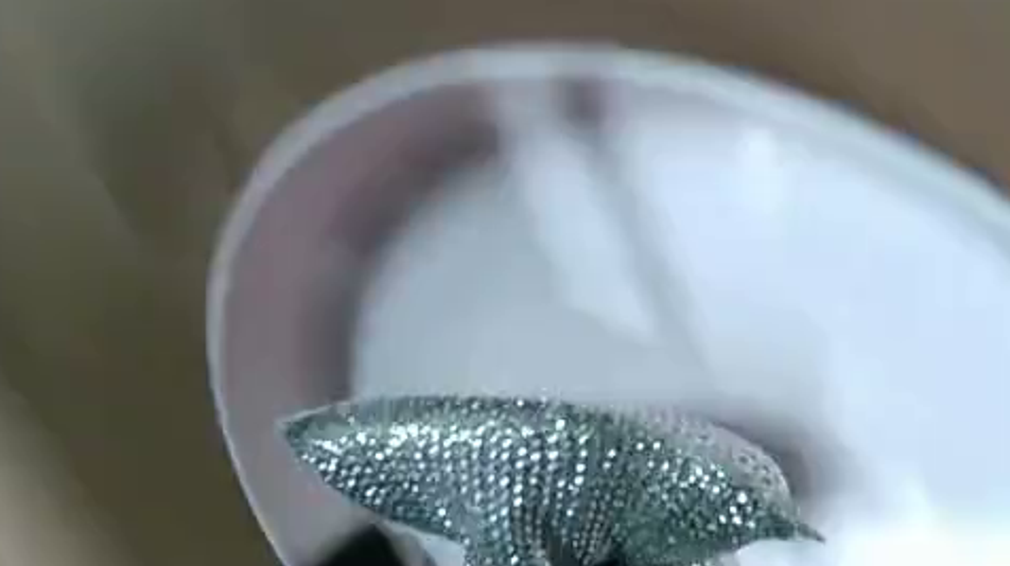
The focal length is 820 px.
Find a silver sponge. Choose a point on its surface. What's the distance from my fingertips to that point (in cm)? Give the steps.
Where the fingertips would meet: pixel (571, 560), depth ~ 15.6 cm
Silver sponge: pixel (540, 475), depth ~ 12.1 cm
Ahead = object depth - fingertip depth = 12.1 - 15.6 = -3.5 cm
Right of the fingertips ~ -0.3 cm
Down from the fingertips ~ -2.5 cm
Total distance = sqrt(ahead**2 + right**2 + down**2) = sqrt((-3.5)**2 + (-0.3)**2 + (-2.5)**2) = 4.3 cm
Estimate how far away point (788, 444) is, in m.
0.14
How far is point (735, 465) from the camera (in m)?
0.12
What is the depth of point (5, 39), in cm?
18.1
